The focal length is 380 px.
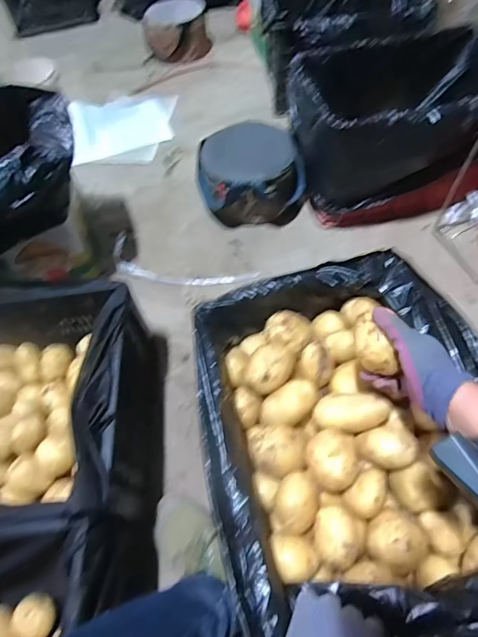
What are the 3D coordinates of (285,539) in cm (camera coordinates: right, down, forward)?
(5.7, 27.2, 47.2)

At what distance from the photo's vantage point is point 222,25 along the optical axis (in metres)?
1.632

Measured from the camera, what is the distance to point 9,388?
751 mm

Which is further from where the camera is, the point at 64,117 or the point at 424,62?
the point at 424,62

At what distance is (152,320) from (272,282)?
42.1 cm

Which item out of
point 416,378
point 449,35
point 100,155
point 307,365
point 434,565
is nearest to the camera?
point 416,378

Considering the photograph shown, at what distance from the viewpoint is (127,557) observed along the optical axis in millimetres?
576

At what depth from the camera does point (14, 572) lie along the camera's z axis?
24.83 inches

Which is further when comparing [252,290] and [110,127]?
[110,127]

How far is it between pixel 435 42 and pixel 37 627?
4.933 ft

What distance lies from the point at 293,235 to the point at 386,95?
49.1 cm

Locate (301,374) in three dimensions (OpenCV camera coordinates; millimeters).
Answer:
(97, 87, 595)

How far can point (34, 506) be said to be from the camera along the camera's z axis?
0.644 m

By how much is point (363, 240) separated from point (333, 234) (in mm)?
99

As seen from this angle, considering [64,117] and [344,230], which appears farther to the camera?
[344,230]

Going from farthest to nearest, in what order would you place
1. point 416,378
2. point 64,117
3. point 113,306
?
point 64,117
point 113,306
point 416,378

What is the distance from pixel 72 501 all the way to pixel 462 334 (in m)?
0.563

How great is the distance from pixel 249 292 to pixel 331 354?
16.1 cm

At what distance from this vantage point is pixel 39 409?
697 mm

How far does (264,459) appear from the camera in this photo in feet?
1.688

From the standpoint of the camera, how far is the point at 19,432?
25.45 inches

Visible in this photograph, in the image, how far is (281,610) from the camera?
39.9 centimetres

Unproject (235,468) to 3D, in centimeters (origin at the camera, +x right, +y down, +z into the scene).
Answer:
(-0.5, 18.5, 47.6)
